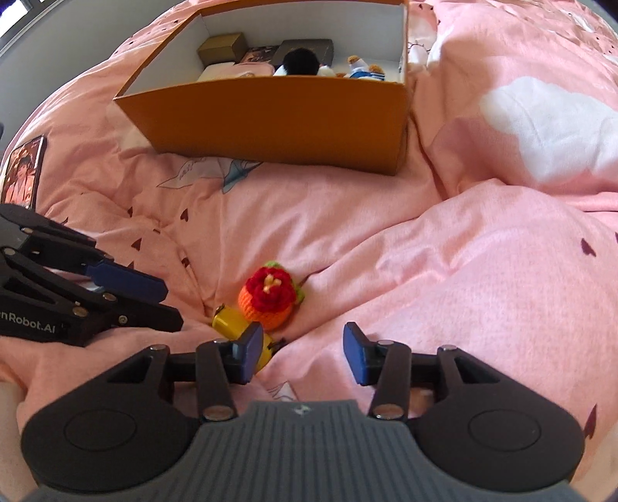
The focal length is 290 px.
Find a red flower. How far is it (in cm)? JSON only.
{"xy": [269, 286], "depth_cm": 19.5}
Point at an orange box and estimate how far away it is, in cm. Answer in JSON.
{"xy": [344, 122], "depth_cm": 21.7}
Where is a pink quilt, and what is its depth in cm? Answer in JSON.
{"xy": [488, 248], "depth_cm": 14.7}
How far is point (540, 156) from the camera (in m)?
0.16
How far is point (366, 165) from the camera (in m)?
0.26
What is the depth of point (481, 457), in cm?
3.6
